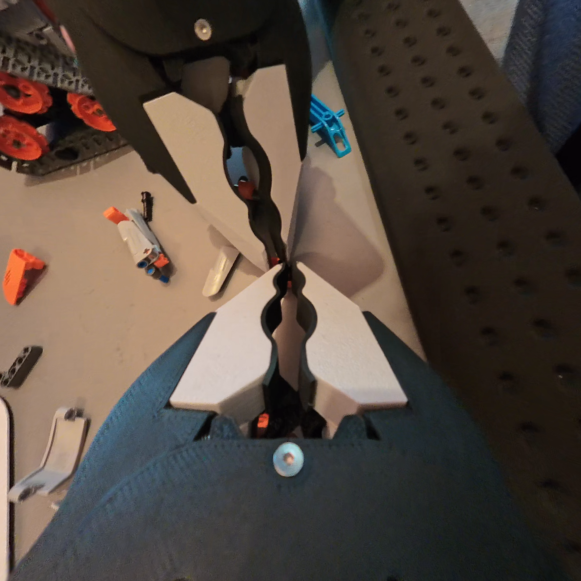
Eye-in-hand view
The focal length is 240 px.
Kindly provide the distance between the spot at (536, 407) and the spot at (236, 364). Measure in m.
0.137 m

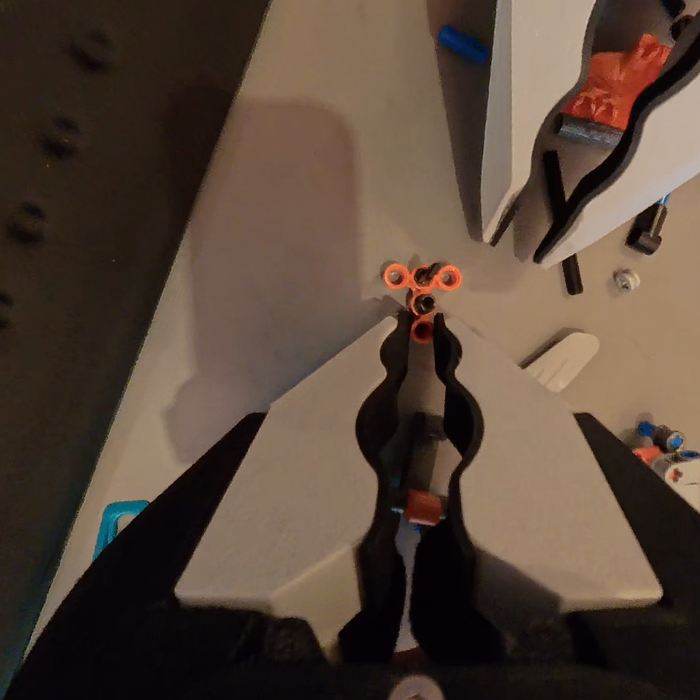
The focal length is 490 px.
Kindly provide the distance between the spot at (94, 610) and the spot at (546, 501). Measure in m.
0.063 m

